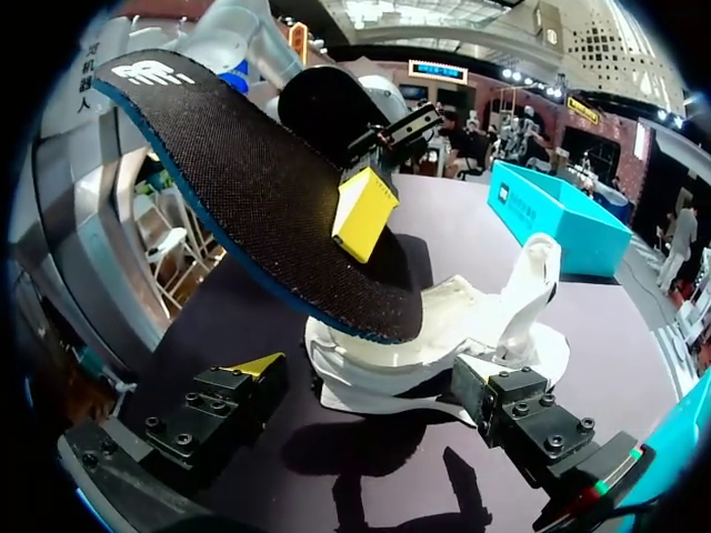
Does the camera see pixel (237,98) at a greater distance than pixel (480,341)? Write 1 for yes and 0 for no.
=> 0
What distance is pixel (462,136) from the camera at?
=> 254.4 centimetres
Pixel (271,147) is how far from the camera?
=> 7.9 centimetres
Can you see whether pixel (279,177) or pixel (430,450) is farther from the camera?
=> pixel (430,450)
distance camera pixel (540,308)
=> 11.7 centimetres
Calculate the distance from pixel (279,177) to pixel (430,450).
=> 24.0 centimetres
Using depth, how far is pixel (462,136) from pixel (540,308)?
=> 324.0 centimetres
